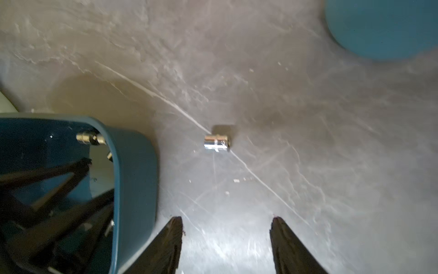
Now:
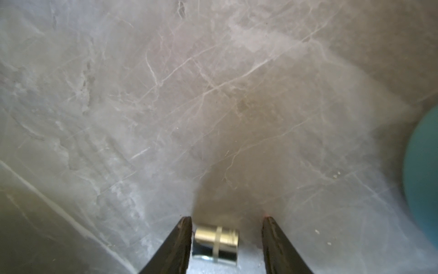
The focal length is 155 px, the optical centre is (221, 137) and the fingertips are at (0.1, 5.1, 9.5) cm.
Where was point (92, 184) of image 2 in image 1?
[153, 67]
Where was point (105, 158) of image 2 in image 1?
[159, 51]
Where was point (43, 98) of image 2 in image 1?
[124, 26]
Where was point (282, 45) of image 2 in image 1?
out of view
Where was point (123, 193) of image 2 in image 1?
[170, 68]
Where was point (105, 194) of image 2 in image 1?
[160, 70]
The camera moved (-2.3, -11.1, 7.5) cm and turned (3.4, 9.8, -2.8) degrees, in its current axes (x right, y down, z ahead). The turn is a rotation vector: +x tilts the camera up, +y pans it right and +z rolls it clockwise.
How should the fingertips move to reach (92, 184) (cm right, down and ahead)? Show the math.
In image 1: (153, 67)
Lens distortion: small, but non-square pixels can throw off triangulation
Depth ≈ 11.3 cm
Right of the camera ≈ -9.5 cm
Down from the camera ≈ 3.2 cm
From the fingertips = (right, down, depth) − fingertips = (-9.5, 3.2, 11.3) − (0.1, 5.1, 9.5) = (-9.6, -1.9, 1.8) cm
Between the fingers? no
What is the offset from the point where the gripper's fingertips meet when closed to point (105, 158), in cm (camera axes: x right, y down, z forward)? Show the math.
In image 1: (159, 51)
Lens distortion: small, but non-square pixels can throw off triangulation
Depth ≈ 11.3 cm
Right of the camera ≈ -8.6 cm
Down from the camera ≈ 1.4 cm
From the fingertips = (right, down, depth) − fingertips = (-8.6, 1.4, 11.3) − (0.1, 5.1, 9.5) = (-8.7, -3.7, 1.8) cm
Between the fingers? no
